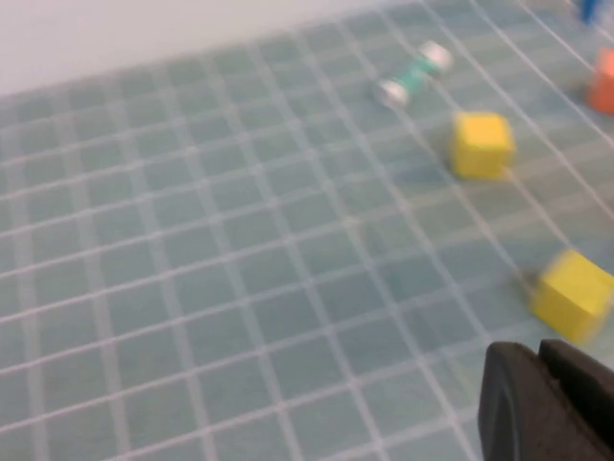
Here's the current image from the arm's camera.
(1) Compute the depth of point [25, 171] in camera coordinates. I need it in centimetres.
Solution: 49 centimetres
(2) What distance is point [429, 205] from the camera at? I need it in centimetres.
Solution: 46 centimetres
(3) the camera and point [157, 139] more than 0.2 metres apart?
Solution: yep
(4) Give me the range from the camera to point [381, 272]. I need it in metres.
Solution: 0.42 metres
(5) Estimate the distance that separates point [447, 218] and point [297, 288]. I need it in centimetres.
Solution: 13 centimetres
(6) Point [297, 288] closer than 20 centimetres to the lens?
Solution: nope
